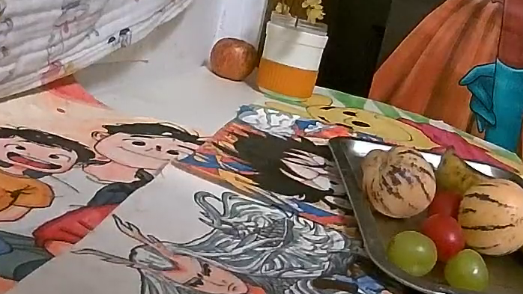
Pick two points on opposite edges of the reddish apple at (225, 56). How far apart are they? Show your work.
Actual size ≈ 6.5 cm
Opposite edges: (210, 52), (255, 65)
Size in the image = √((255 − 210)² + (65 − 52)²) = 47 px
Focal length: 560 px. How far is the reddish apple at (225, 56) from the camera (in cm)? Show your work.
Distance = focal length × actual size / size in the image = 560 × 6.5 / 47 = 77.4 cm
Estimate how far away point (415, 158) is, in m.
0.359
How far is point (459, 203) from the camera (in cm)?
36.0
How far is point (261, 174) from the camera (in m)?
0.409
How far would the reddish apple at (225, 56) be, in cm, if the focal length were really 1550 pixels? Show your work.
Distance = focal length × actual size / size in the image = 1550 × 6.5 / 47 = 214.4 cm
